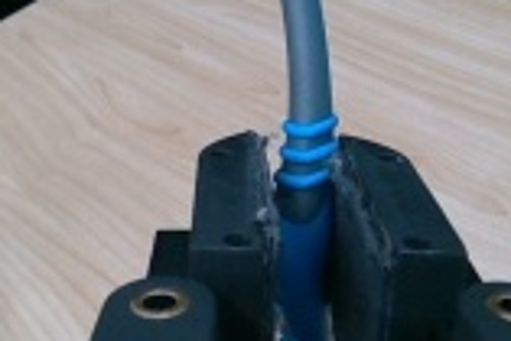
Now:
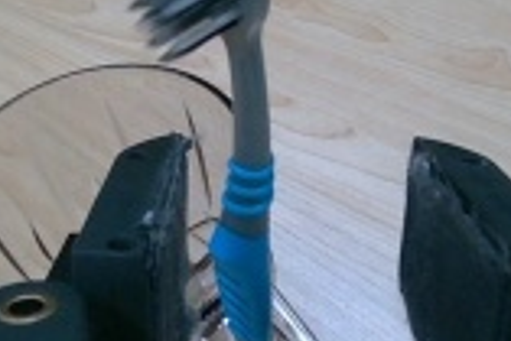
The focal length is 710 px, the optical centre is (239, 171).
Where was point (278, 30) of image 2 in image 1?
hidden
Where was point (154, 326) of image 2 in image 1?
on the gripper
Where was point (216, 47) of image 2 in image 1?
hidden
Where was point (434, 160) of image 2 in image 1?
on the gripper
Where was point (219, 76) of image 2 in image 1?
hidden
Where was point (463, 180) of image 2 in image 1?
on the gripper
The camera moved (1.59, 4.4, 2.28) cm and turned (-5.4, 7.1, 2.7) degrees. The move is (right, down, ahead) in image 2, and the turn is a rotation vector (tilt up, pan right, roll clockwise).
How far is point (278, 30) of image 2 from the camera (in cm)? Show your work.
Same point in image 1: hidden, so can't triangulate
Estimated depth ~ 34.5 cm
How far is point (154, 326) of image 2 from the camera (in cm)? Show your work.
Same point in image 1: it moves with the camera, so can't triangulate
Estimated depth ~ 7.8 cm
